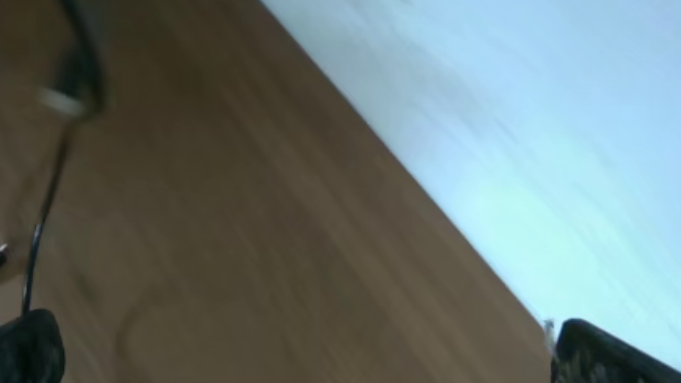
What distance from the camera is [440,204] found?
63.5cm

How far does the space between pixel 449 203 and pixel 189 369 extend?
13.62 inches

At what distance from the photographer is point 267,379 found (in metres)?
0.462

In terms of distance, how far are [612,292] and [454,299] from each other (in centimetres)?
15.2

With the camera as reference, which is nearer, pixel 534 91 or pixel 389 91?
pixel 534 91

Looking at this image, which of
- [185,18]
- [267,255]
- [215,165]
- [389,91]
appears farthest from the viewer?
[185,18]

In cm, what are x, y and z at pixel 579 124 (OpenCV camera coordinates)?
(21.3, -6.0, 46.2)

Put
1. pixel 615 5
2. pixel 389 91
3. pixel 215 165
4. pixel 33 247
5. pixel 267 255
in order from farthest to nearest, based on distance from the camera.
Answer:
pixel 389 91 → pixel 215 165 → pixel 267 255 → pixel 33 247 → pixel 615 5

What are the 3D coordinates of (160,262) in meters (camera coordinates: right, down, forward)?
(-0.172, 0.068, 0.485)

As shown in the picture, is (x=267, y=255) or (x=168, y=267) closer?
(x=168, y=267)

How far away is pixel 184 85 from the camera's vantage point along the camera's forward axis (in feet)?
2.006

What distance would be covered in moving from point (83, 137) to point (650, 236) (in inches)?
21.90

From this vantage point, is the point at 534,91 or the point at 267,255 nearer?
the point at 534,91

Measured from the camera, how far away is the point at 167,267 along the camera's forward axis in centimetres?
48.5

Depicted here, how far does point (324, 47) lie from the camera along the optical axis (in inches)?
27.06

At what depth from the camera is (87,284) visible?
45.2 centimetres

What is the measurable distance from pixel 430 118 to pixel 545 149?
0.460 ft

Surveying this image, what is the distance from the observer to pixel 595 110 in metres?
0.446

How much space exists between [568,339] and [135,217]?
475 mm

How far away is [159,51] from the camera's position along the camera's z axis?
629 millimetres

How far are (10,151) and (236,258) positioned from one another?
0.833ft

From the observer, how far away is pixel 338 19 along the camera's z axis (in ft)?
2.114

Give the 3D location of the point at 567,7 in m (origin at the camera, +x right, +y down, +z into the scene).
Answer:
(0.191, -0.156, 0.429)
